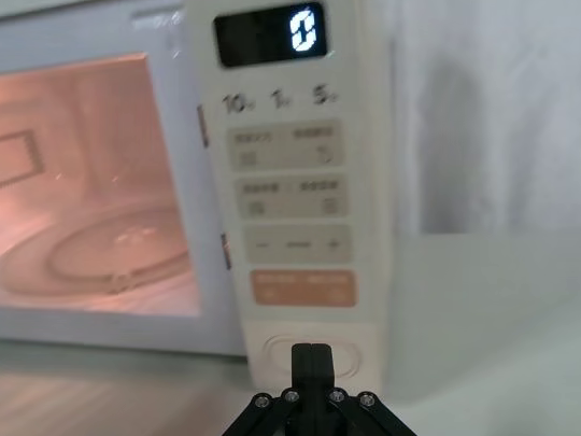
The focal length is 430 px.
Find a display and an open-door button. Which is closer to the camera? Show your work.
Display: at (270, 33), depth ≈ 18.9 cm
Open-door button: at (345, 359), depth ≈ 24.2 cm
Compare the depths: 18.9 < 24.2
Closer: display
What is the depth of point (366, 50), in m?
0.186
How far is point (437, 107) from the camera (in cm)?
51.0
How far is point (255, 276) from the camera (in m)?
0.236
